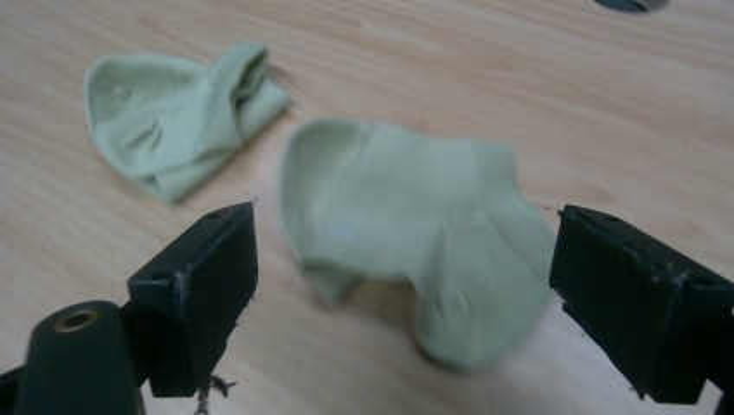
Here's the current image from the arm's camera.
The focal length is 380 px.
The physical width of the green cloth at (177,111) comes out to 8.9 cm.
From the viewpoint of this photo, the green cloth at (177,111) is 19.7 cm away.
